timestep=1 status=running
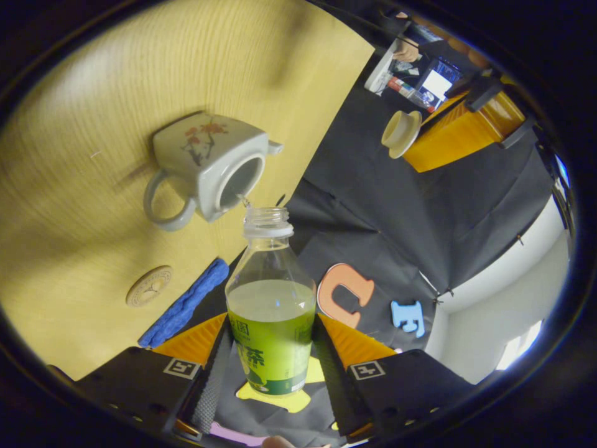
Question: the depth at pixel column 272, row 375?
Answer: 10.4 cm.

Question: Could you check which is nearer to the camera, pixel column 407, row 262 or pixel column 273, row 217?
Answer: Pixel column 273, row 217.

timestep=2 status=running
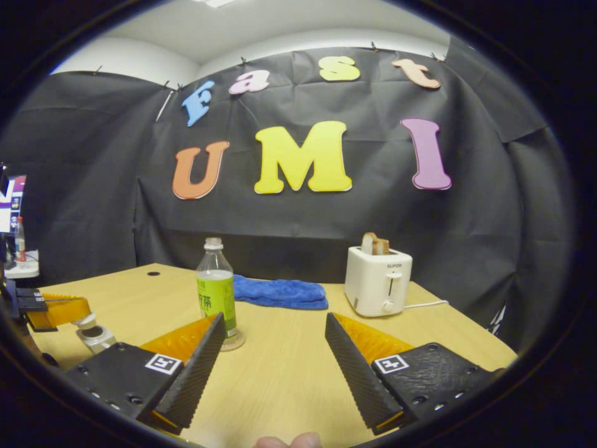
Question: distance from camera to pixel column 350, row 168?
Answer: 64.5 cm.

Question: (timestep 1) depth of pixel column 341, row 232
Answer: 105.0 cm.

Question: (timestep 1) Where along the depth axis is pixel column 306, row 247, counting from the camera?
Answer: 88.1 cm.

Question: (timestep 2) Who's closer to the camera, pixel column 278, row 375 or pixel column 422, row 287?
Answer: Pixel column 278, row 375.

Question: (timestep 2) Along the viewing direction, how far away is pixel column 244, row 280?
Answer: 60.9 cm.

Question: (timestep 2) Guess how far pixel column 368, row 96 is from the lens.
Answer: 65.1 cm.

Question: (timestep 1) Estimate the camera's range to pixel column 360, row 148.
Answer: 87.5 cm.

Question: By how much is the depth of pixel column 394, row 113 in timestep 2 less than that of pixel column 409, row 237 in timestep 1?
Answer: 52.3 cm.

